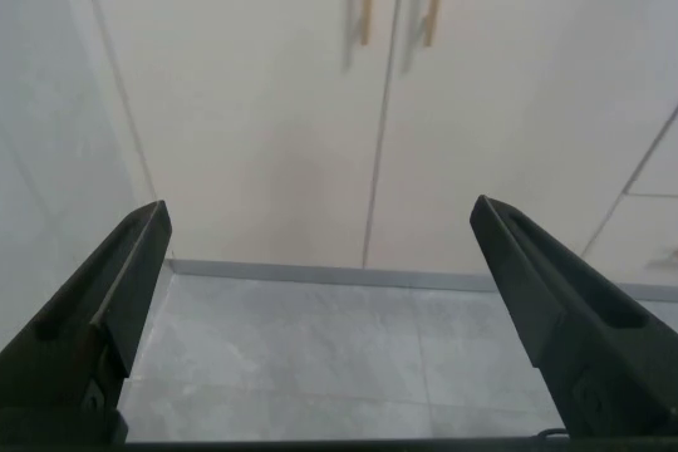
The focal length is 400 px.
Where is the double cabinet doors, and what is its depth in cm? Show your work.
Pixel: (396, 138)
Endpoints: (138, 136), (653, 136)
Apparent span = 653 − 138 = 515 px
Physical span ≈ 81.2 cm
Distance from the camera = focal length × physical span / apparent span = 400 × 81.2 / 515 = 63.1 cm
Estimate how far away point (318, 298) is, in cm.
90.0
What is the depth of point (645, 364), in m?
0.068
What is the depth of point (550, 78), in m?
0.553
